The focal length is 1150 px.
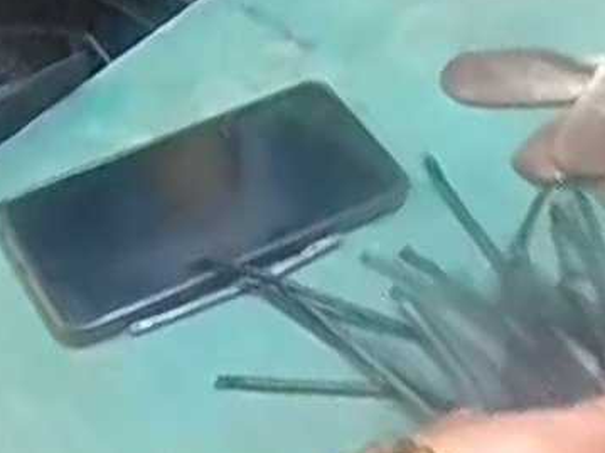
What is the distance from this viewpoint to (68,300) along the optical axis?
1.456 feet

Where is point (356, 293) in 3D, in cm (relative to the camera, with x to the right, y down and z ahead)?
(2.2, 2.7, 47.0)

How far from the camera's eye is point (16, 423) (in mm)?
412

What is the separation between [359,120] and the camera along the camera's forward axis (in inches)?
20.12

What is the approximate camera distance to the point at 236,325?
44.8 cm

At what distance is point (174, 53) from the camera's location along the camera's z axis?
533 millimetres

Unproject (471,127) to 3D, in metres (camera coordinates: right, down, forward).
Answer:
(0.076, -0.045, 0.533)

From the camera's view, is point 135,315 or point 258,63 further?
point 258,63

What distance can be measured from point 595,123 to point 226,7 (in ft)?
0.59

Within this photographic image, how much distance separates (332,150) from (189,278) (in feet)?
0.30

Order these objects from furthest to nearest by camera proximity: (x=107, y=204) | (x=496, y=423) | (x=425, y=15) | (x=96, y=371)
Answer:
(x=425, y=15) → (x=107, y=204) → (x=96, y=371) → (x=496, y=423)

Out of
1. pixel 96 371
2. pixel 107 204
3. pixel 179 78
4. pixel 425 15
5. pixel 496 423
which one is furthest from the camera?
pixel 425 15

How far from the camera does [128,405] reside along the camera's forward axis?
1.387 feet

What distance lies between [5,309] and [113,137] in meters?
0.10

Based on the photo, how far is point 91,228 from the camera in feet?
1.53

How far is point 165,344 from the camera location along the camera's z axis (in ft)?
1.43

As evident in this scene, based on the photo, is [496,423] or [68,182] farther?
[68,182]

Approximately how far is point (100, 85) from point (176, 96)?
0.04m

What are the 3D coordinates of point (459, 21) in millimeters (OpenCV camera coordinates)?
(78, -103, 586)

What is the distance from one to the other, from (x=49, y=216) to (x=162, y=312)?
0.07 m

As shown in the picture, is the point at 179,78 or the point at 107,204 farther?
the point at 179,78

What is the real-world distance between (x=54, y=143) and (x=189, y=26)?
98 mm

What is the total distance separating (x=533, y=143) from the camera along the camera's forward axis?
0.53 meters
